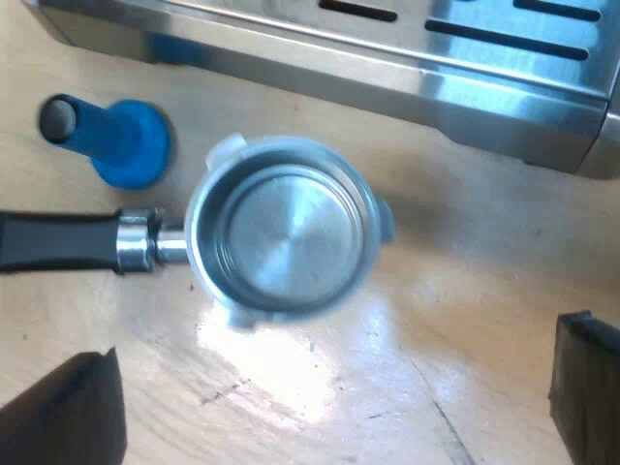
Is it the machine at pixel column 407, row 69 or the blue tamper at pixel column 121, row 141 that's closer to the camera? The machine, it seems.
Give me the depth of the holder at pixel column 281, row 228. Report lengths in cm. Depth: 21.6 centimeters.
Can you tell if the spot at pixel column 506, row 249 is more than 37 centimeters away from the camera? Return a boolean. False
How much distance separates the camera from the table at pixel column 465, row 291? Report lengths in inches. Roughly 11.8 inches from the viewpoint.
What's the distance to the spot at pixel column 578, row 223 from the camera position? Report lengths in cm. 28.6 centimeters from the camera.
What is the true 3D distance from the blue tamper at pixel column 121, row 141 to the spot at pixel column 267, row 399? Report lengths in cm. Roughly 15.9 centimeters.
